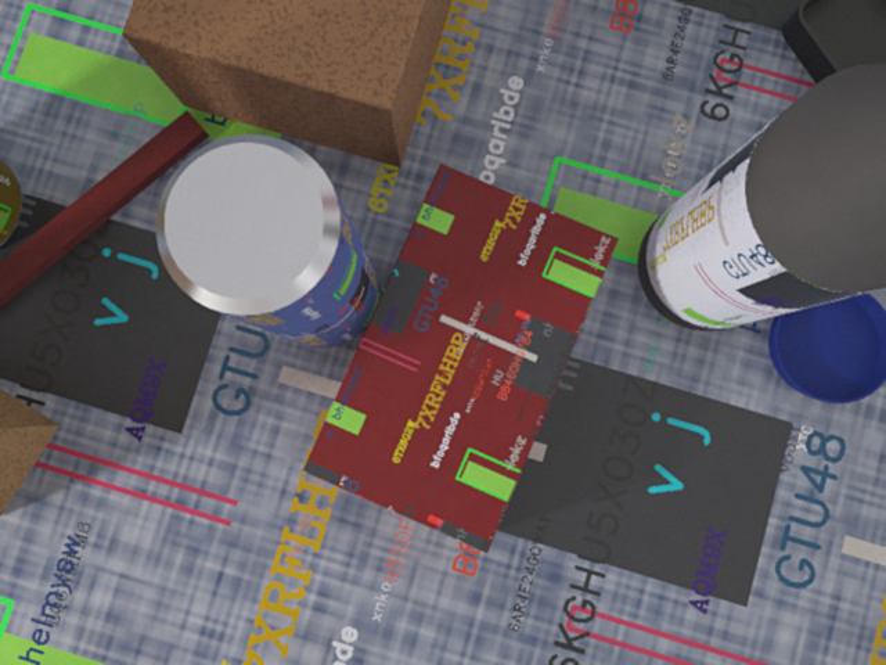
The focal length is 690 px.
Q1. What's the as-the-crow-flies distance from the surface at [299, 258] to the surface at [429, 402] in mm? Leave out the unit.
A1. 109

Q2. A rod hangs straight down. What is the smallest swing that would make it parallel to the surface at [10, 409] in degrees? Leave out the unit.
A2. 0

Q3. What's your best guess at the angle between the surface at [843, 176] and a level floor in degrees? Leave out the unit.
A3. 65

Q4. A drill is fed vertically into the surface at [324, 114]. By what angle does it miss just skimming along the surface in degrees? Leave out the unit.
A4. 0

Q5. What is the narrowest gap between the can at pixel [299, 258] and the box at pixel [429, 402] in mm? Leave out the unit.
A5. 4

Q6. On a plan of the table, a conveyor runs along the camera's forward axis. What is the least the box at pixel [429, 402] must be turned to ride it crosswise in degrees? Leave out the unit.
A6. 66

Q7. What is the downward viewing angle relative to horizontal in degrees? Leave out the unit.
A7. 84

